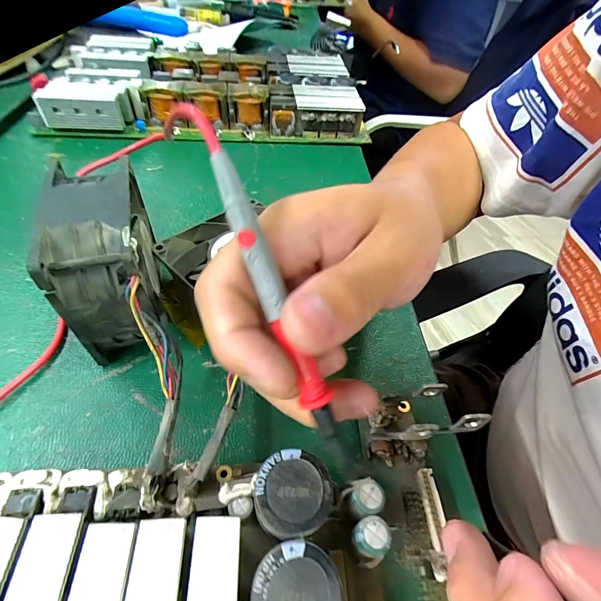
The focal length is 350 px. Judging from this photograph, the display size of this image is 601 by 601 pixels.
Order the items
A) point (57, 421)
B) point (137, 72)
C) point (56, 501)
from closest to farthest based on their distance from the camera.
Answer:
point (56, 501) → point (57, 421) → point (137, 72)

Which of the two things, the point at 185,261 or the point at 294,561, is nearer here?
the point at 294,561

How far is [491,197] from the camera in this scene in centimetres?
29.6

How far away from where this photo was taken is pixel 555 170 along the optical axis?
25.1 cm

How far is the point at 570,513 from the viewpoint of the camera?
236 millimetres

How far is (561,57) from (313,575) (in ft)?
1.11

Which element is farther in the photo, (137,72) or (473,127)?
(137,72)

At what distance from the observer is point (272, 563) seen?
0.12 m

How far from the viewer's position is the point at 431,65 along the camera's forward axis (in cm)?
73.0

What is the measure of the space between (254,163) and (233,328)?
27.4 centimetres

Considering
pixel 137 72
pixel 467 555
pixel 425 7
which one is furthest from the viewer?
pixel 425 7

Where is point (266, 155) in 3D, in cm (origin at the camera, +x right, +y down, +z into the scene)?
(-3.5, -14.7, 35.8)

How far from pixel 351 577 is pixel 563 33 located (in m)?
0.37

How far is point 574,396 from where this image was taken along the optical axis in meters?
0.24

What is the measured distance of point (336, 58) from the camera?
449 mm

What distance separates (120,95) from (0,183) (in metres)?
0.13

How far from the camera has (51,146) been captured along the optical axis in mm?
332

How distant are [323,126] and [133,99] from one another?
191 millimetres

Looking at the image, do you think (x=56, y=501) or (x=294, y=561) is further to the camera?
(x=56, y=501)

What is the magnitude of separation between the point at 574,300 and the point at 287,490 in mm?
239

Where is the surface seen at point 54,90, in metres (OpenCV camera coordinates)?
(-0.231, -0.198, 0.330)

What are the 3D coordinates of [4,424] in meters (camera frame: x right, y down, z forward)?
(-0.146, 0.061, 0.173)

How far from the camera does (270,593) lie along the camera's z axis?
0.11m
